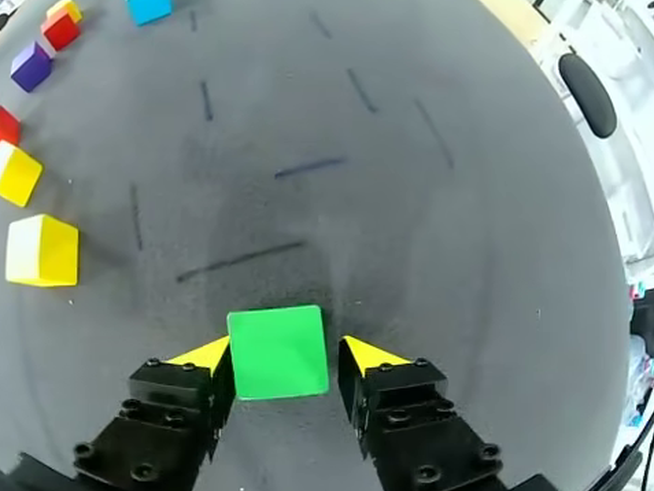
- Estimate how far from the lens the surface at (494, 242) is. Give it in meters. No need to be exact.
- 0.14 meters.
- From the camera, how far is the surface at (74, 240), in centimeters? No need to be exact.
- 10 centimeters.
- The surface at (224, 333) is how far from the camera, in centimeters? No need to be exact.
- 11 centimeters.
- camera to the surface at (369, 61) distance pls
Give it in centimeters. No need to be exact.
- 15 centimeters.
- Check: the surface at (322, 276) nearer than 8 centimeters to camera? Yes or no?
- No.
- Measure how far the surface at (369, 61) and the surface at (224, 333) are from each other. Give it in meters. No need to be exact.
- 0.17 meters.
